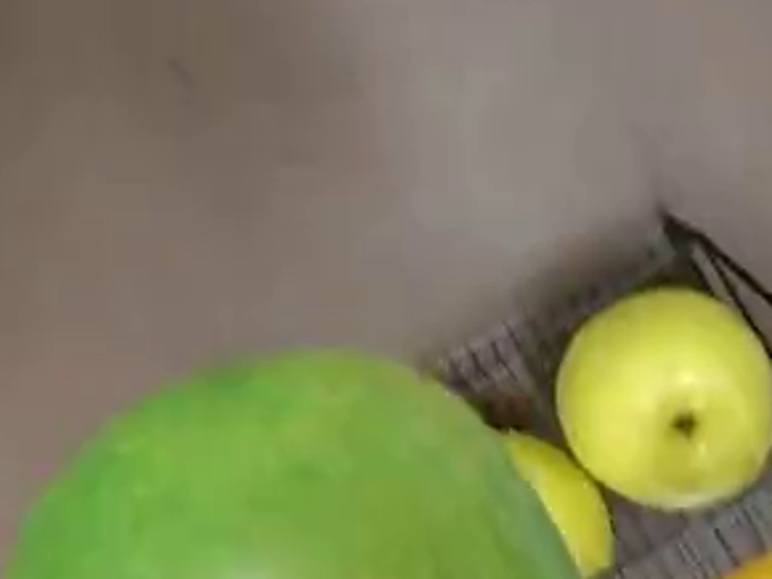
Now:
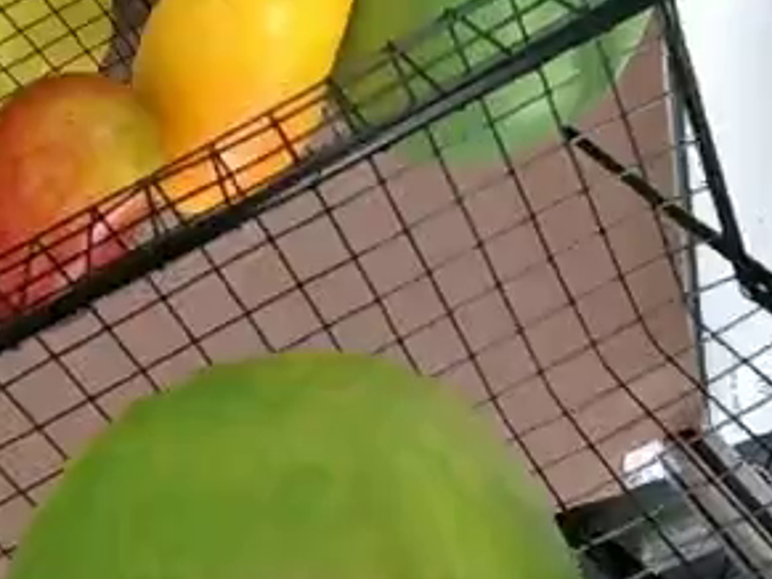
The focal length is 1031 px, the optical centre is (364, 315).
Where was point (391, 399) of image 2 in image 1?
moved
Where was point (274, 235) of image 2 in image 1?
out of view
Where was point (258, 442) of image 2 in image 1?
moved
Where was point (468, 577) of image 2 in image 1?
moved
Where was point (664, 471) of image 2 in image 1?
out of view
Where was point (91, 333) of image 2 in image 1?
out of view
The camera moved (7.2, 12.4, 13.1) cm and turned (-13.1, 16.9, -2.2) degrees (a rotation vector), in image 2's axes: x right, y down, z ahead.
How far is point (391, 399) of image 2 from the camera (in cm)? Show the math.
Match in image 1: it moved, so can't triangulate
Estimated depth ≈ 12.9 cm
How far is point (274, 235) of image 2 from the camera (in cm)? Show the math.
Match in image 1: out of view, so can't triangulate
Estimated depth ≈ 58.9 cm
